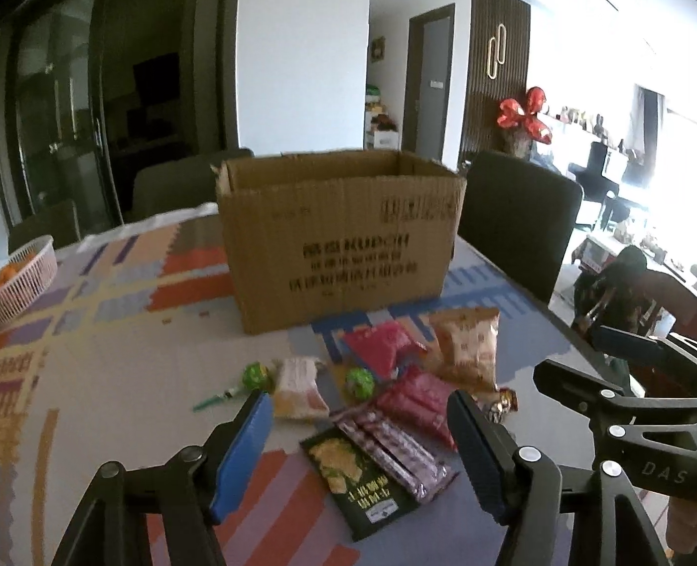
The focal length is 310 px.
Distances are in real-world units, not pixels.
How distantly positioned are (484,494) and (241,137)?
148.6cm

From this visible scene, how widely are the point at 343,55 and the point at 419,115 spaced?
238.2cm

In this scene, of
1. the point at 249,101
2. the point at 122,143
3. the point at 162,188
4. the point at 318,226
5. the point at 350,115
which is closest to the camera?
the point at 318,226

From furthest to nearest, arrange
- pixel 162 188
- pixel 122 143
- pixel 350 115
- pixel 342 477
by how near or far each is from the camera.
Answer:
pixel 122 143
pixel 350 115
pixel 162 188
pixel 342 477

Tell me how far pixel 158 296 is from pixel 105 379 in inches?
5.82

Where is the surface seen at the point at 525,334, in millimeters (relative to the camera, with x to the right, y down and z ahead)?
(206, 55, 310)

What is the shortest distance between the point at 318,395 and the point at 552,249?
67.4 cm

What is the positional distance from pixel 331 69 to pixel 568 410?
1.498 meters

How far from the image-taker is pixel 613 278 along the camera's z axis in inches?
16.94

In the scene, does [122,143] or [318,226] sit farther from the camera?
[122,143]

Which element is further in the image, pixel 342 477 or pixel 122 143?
pixel 122 143

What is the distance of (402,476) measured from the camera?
6.58 inches

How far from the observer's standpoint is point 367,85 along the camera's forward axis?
3.736 metres

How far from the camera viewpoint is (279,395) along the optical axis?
216 mm

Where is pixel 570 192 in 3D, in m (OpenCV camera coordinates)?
(0.532, -0.236, 0.578)

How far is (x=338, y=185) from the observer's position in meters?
0.241

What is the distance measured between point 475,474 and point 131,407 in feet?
0.947

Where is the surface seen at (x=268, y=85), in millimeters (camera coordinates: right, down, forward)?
(-363, -896, 1143)

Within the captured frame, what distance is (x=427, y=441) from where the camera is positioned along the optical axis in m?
0.207

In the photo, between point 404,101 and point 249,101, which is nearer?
point 249,101

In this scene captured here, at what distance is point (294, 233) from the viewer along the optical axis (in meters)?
0.254

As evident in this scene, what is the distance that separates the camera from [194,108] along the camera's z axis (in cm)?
125.2

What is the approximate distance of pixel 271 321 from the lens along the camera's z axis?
0.301m
